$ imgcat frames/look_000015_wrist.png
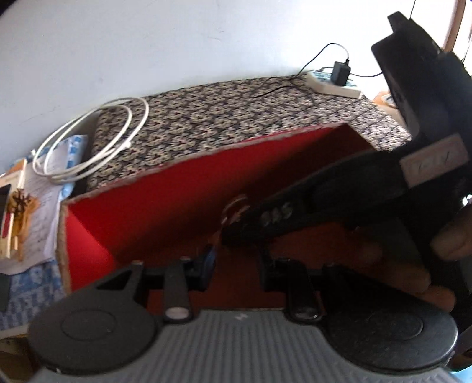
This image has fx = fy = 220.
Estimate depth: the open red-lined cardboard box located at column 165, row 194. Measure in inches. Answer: 6.8 inches.
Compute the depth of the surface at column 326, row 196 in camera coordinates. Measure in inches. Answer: 3.8 inches.
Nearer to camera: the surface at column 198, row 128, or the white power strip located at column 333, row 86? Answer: The surface at column 198, row 128.
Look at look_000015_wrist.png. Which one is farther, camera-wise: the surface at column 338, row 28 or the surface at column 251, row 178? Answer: The surface at column 338, row 28.
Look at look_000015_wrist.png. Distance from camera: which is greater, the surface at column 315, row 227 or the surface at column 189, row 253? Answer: The surface at column 315, row 227.
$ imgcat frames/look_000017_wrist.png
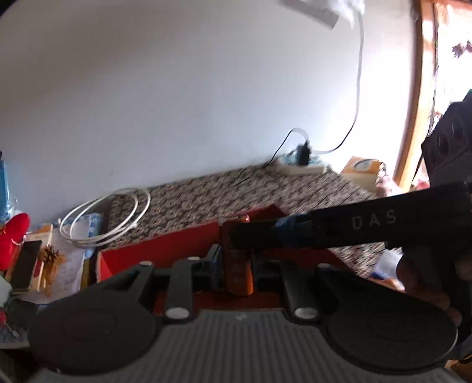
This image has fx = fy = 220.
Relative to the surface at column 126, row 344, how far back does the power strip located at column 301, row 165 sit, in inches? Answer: 26.0 inches.
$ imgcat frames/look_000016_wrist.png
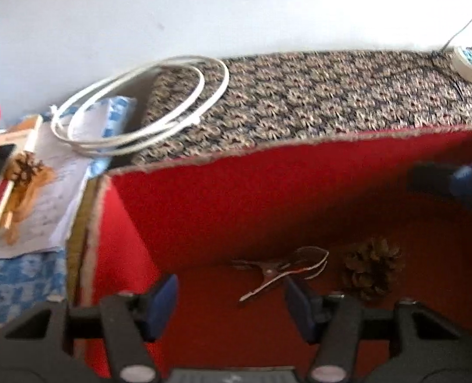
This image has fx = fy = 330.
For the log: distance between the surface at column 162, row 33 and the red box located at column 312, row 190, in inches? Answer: 17.1 inches.
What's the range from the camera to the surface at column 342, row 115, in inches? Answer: 15.8 inches.
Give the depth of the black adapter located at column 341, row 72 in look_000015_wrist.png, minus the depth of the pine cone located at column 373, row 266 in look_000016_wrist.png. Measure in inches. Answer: 9.6 inches.
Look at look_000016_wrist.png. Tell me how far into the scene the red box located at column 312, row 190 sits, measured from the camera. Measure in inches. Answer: 8.3 inches.
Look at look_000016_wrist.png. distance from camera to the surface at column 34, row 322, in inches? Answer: 2.9 inches.
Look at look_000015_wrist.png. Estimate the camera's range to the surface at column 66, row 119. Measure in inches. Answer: 15.2 inches.
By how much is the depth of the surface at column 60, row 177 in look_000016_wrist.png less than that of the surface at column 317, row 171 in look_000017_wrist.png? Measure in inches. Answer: 13.3 inches.
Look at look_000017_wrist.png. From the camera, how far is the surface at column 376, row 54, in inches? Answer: 30.1 inches.
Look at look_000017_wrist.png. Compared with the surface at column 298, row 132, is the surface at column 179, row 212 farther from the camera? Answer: No.
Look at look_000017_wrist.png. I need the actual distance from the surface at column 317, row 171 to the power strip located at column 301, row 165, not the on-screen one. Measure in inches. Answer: 2.6 inches.
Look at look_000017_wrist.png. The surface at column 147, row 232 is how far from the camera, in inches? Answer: 18.5 inches.
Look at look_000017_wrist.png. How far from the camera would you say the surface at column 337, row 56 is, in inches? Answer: 27.5 inches.
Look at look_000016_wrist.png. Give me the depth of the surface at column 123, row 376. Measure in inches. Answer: 2.2 inches.
